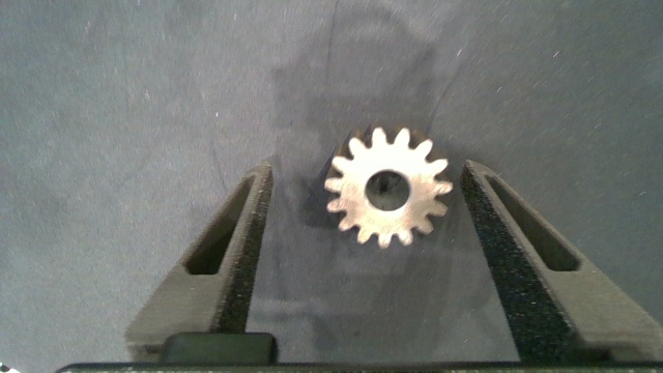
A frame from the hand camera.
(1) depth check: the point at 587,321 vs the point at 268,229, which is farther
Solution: The point at 268,229.
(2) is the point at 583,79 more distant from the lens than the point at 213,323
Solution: Yes.
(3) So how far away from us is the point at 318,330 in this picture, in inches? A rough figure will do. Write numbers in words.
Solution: Six inches.
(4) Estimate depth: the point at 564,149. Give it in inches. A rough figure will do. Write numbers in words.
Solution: Five inches.
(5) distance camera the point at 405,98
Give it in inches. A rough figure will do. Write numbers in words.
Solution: Five inches.
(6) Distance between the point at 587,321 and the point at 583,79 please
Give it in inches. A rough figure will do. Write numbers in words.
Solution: Four inches.
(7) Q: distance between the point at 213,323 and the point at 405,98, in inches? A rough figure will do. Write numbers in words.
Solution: Four inches.
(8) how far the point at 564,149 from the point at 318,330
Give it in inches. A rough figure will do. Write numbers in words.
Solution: Five inches.
